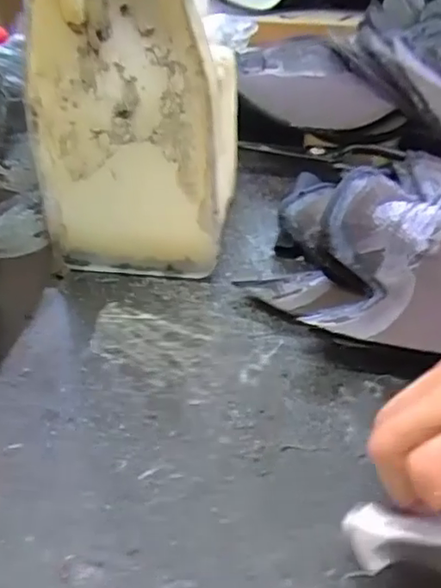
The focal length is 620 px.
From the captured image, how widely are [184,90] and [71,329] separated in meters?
0.155

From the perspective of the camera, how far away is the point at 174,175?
1.232 feet

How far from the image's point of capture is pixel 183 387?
1.095 feet

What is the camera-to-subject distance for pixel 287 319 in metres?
0.372

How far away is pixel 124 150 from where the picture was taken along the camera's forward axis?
368 millimetres

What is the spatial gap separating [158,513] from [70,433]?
66mm

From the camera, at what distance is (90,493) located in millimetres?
282

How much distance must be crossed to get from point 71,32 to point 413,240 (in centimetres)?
24.0

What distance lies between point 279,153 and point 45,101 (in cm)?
21.4

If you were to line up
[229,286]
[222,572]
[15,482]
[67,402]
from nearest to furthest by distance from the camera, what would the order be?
[222,572] < [15,482] < [67,402] < [229,286]

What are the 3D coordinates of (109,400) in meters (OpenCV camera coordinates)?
(-0.059, 0.056, 0.326)

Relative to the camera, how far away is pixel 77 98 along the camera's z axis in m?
0.351

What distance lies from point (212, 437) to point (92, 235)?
0.172m

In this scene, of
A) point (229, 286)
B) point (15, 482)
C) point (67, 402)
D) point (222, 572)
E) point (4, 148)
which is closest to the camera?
point (222, 572)

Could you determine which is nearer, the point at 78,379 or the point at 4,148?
the point at 78,379

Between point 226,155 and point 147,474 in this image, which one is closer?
point 147,474

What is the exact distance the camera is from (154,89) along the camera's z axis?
34.0 cm

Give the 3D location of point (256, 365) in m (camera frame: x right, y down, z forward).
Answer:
(0.020, 0.040, 0.346)

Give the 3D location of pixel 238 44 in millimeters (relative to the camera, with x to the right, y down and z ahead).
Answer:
(22, -311, 760)

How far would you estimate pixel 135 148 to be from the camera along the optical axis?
367 millimetres

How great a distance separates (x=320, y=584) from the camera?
0.250 m

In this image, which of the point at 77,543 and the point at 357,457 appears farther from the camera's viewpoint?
the point at 357,457

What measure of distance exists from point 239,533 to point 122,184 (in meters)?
0.221
